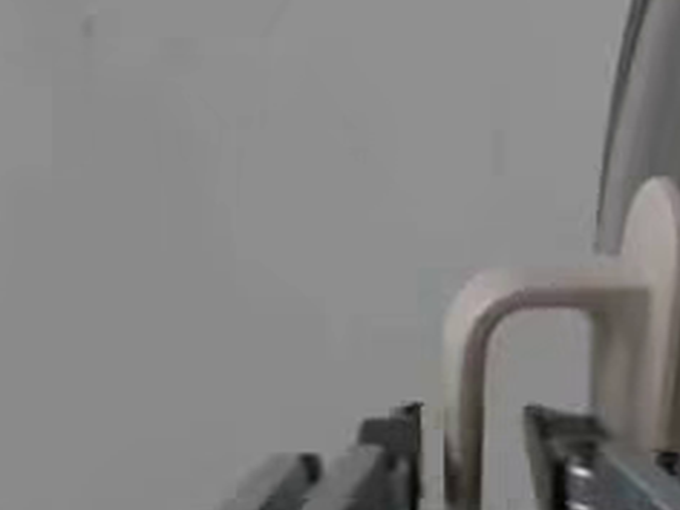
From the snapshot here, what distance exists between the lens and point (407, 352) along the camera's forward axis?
50.3cm

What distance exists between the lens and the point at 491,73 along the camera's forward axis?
482mm

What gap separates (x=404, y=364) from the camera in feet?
1.653

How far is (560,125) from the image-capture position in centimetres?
48.3

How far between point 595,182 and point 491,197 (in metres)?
0.055

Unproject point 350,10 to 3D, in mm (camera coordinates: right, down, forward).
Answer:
(6, -126, 482)

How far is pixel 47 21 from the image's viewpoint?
0.495m

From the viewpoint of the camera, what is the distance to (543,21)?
47.6cm

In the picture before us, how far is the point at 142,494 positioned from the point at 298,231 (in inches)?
6.40

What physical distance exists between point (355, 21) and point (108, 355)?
0.217 metres

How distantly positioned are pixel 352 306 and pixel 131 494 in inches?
6.09

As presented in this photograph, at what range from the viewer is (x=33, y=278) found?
512mm

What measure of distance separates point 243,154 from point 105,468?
182 millimetres

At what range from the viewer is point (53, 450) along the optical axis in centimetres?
52.2

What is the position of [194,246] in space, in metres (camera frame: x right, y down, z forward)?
(-0.074, -0.005, 0.503)

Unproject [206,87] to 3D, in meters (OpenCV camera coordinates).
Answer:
(-0.068, -0.086, 0.493)

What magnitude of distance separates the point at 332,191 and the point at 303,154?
2.4cm

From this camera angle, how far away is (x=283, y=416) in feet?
1.677
